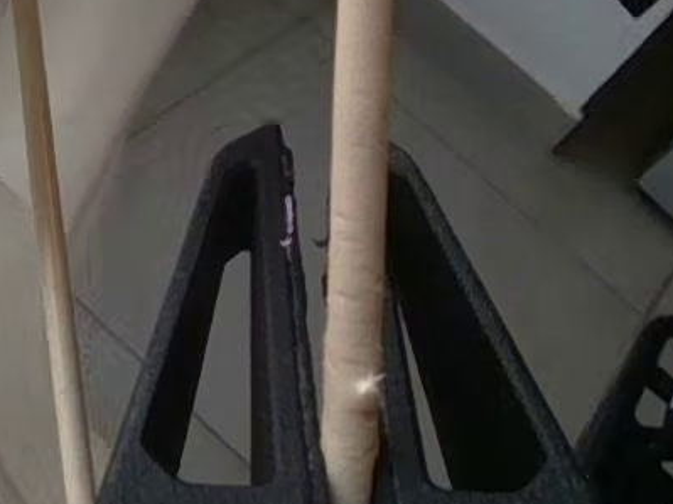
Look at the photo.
(1) Work out how far point (547,118) is from the camera's viewpoint.
(a) 1.65 meters
(b) 1.16 meters
Solution: (a)
(2) distance from camera to point (538,75)?
(a) 1.62 meters
(b) 2.88 meters
(c) 0.91 meters
Solution: (a)
(3) closest to cam between point (672,398) and point (636,83)?
(a) point (636,83)
(b) point (672,398)
Solution: (b)
(4) So how far is point (564,240) from point (672,398)?
(a) 2.52 meters
(b) 0.92 meters
(c) 1.52 meters
Solution: (b)
(5) From the viewpoint of this shot, is point (316,58) under 2 meters away?
(a) Yes
(b) No
Solution: (a)
(6) If you measured straight from point (479,214) to point (316,58) with a ruler, what would you get?
(a) 0.22 meters
(b) 0.48 meters
(c) 0.32 meters
(d) 0.71 meters
Solution: (c)
(7) Depth reading at point (564,240)?
(a) 1.56 meters
(b) 0.76 meters
Solution: (a)
(8) Estimate how far point (636,83) lies from point (547,118) in the physical scene.
(a) 0.14 meters
(b) 0.21 meters
Solution: (a)
